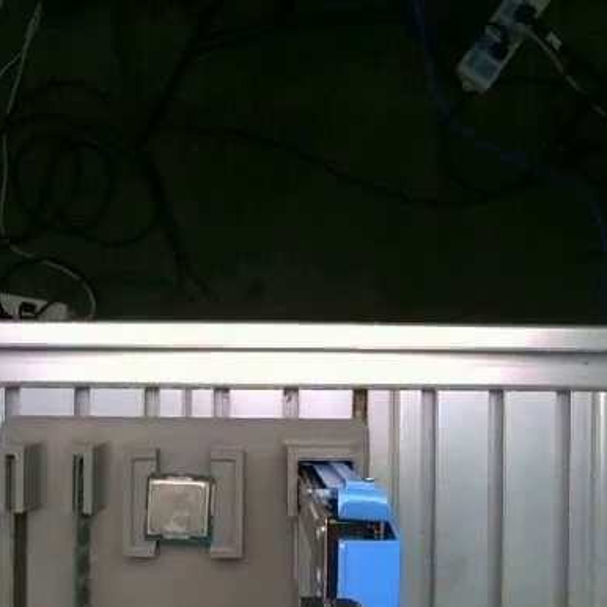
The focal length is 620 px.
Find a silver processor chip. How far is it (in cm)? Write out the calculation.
Pixel: (178, 503)
Opposite edges: (178, 540), (180, 476)
Apparent span = √((180 - 178)² + (540 - 476)²) = 64 px
True span ≈ 3.5 cm
Distance = focal length × true span / apparent span = 620 × 3.5 / 64 = 33.9 cm
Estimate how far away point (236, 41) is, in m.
1.176
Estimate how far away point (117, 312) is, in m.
1.187
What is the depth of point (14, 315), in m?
1.161
